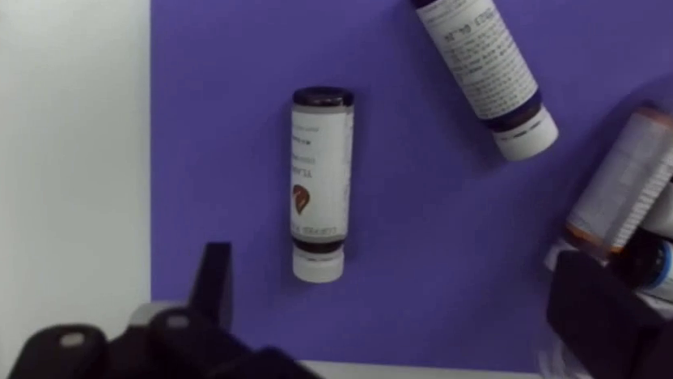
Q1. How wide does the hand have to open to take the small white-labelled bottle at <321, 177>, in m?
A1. The estimated width of the small white-labelled bottle at <321, 177> is 0.025 meters.

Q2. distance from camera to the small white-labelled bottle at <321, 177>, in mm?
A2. The range from the camera to the small white-labelled bottle at <321, 177> is 235 millimeters.

